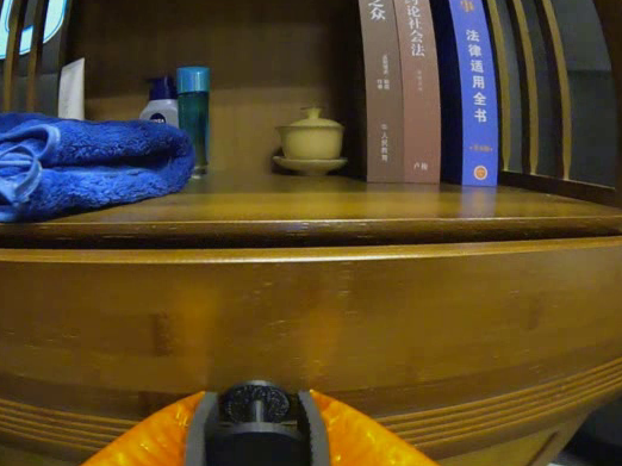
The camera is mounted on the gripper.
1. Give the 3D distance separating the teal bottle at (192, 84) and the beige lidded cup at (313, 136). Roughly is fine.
approximately 6 inches
